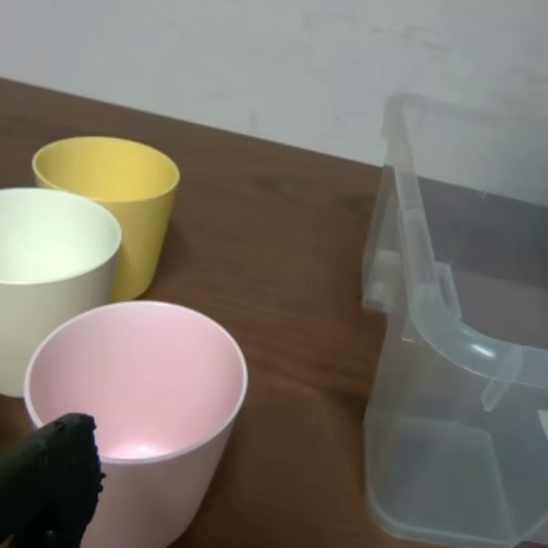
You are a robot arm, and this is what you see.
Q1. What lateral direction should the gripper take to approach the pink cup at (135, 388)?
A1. left

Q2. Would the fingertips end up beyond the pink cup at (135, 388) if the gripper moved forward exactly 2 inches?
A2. nope

